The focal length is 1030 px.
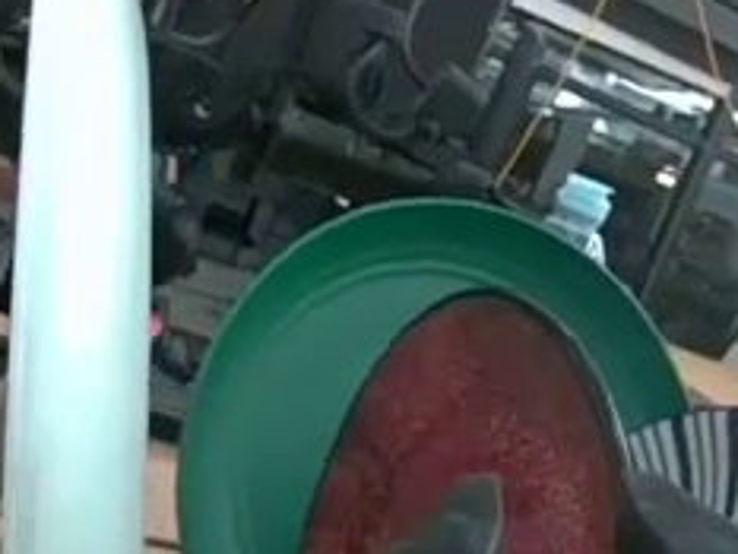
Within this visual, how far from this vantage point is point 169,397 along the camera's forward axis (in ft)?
2.442

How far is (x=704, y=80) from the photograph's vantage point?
15.309ft

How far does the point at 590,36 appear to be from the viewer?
182.33 inches

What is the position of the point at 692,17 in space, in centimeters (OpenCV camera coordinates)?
(146.8, -117.8, 462.2)

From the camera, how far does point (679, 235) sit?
15.318ft

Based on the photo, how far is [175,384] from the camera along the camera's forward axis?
0.755m

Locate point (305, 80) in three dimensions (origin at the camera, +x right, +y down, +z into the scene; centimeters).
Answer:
(-4.0, -13.2, 71.8)

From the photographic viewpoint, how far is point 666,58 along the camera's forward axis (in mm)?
4649

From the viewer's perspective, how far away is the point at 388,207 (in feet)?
1.461

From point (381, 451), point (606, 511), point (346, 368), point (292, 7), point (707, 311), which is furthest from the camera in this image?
point (707, 311)

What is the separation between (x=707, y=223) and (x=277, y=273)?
453.3 centimetres

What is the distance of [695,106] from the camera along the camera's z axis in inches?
184.24

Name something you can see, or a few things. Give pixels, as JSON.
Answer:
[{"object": "pale plate", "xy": [74, 286]}]

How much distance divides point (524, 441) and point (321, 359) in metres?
0.181

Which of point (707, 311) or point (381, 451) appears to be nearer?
point (381, 451)

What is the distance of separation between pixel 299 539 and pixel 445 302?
12.8 cm

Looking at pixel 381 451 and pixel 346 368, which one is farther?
pixel 346 368

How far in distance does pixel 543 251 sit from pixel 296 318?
0.120 metres
